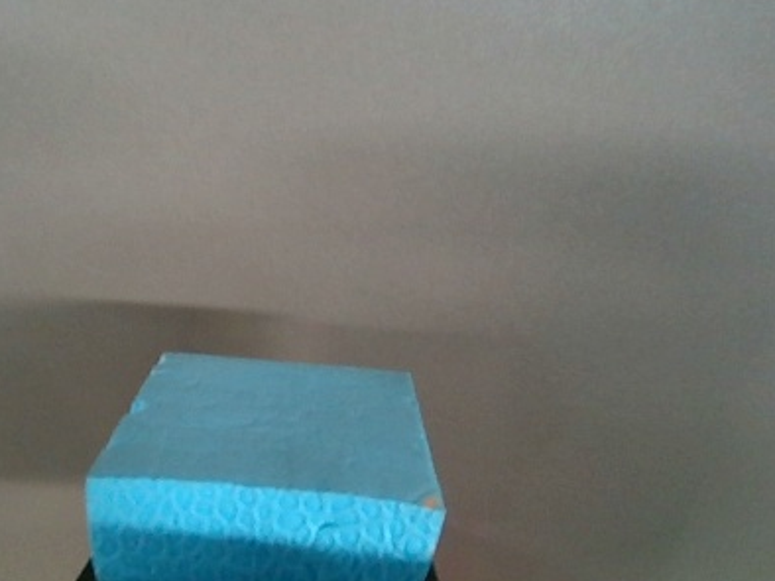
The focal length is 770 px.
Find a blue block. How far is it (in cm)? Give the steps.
Location: (264, 497)
Edge pixels: (95, 563), (429, 563)
Span in the image = 429 - 95 = 334 px
True span ≈ 5.6 cm
Depth = focal length * true span / span in the image = 770 * 5.6 / 334 = 12.9 cm
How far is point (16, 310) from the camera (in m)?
0.234
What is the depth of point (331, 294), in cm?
24.0
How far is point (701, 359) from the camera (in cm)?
25.8
